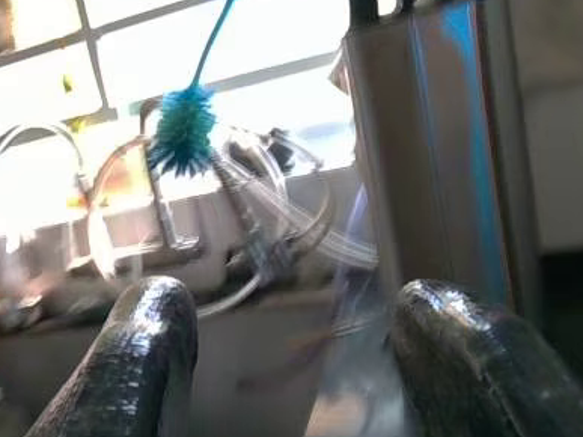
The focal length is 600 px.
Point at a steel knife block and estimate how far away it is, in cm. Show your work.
Location: (440, 154)
Endpoints: (363, 178), (527, 156)
Size in the image = √((527 - 363)² + (178 - 156)²) = 165 px
Real size ≈ 10.2 cm
Distance from the camera = focal length × real size / size in the image = 600 × 10.2 / 165 = 37.1 cm
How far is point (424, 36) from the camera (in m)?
0.360
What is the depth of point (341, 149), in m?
0.704
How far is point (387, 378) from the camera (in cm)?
40.2
